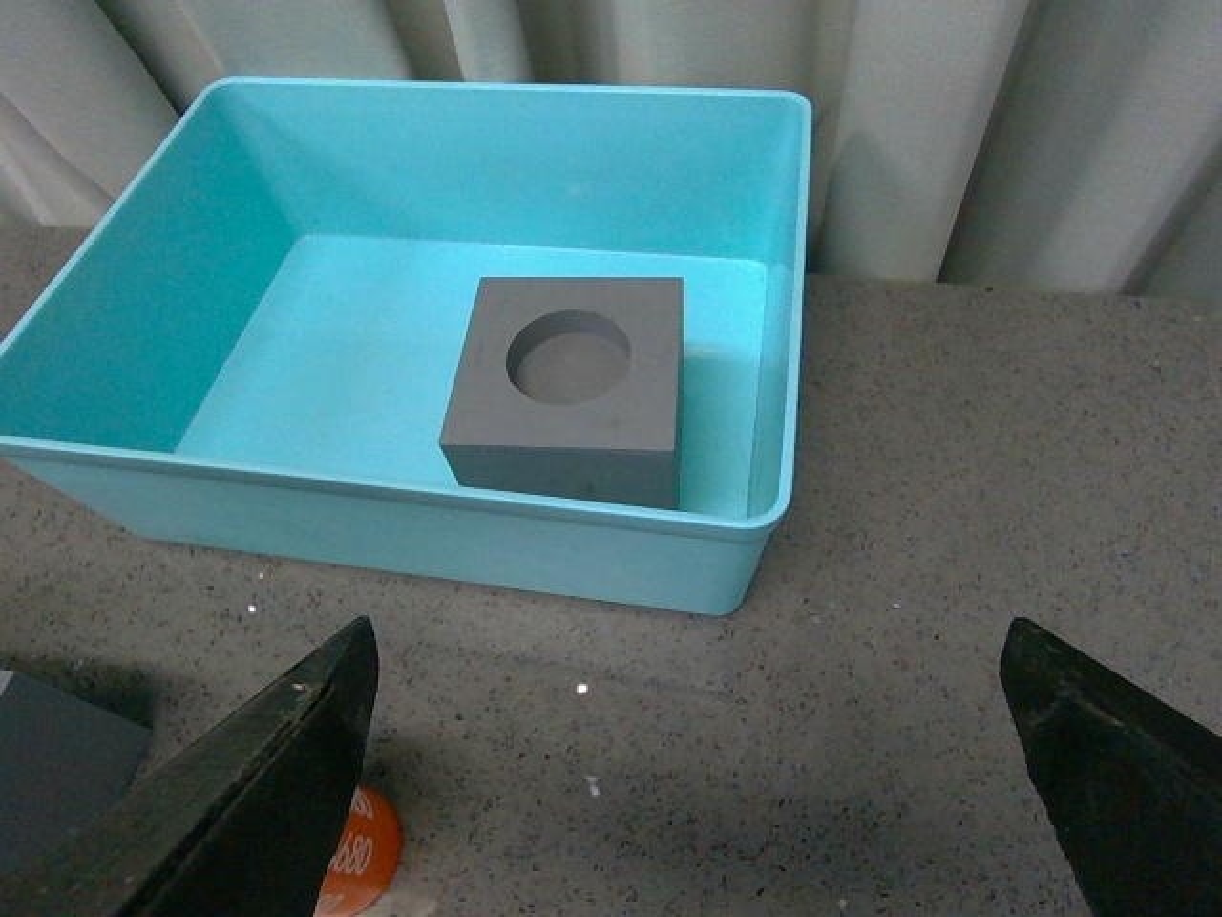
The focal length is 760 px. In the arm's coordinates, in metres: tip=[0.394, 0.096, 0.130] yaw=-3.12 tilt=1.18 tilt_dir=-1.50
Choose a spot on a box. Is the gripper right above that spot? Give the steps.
Box: at (226, 377)
Where the gripper would land: (696, 893)
Offset right in the image ~ -0.247 m
Offset up in the image ~ 0.249 m
Image right, in the arm's axes = (cos(yaw), sin(yaw)) = (cos(-3.12), sin(-3.12)) = (-1.000, -0.022)
Image up, in the arm's axes = (-sin(yaw), cos(yaw)) = (0.022, -1.000)
Move = offset right * image right + offset up * image up = -0.247 * (-1.000, -0.022) + 0.249 * (0.022, -1.000) = (0.252, -0.244) m
Goal = tip + move = (0.394, 0.096) + (0.252, -0.244) = (0.646, -0.148) m
Distance to move = sqrt(0.252**2 + (-0.244)**2) = 0.351 m
Lined up (within 0.02 m)? 0.351 >= 0.02, so no
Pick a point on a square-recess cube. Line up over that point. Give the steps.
Square-recess cube: at (569, 363)
Where the gripper would land: (696, 893)
Offset right in the image ~ -0.041 m
Offset up in the image ~ 0.183 m
Image right, in the arm's axes = (cos(yaw), sin(yaw)) = (cos(-3.12), sin(-3.12)) = (-1.000, -0.022)
Image up, in the arm's axes = (-sin(yaw), cos(yaw)) = (0.022, -1.000)
Move = offset right * image right + offset up * image up = -0.041 * (-1.000, -0.022) + 0.183 * (0.022, -1.000) = (0.045, -0.182) m
Goal = tip + move = (0.394, 0.096) + (0.045, -0.182) = (0.439, -0.086) m
Distance to move = sqrt(0.045**2 + (-0.182)**2) = 0.187 m
Lined up before moving (within 0.02 m)? 0.187 >= 0.02, so no
